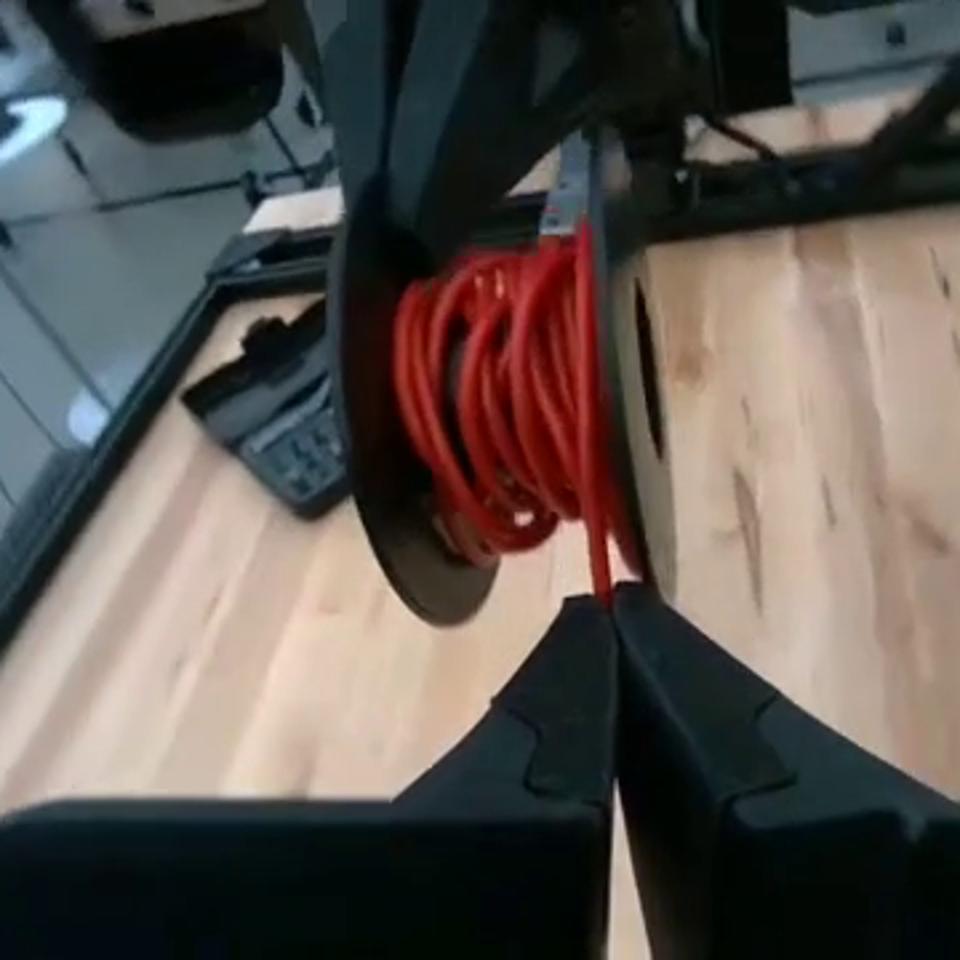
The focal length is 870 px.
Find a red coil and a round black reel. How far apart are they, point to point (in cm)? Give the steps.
Red coil: pixel (526, 476), depth ≈ 11.2 cm
Round black reel: pixel (377, 262), depth ≈ 12.2 cm
Gap in the image plane ≈ 3.7 cm
Depth gap = 12.2 − 11.2 = 1.0 cm
Total distance = √(gap in the image plane² + depth gap²) = √(3.7² + 1.0²) = 3.8 cm
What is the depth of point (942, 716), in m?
0.355
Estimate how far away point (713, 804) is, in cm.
6.3
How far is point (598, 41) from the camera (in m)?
0.151
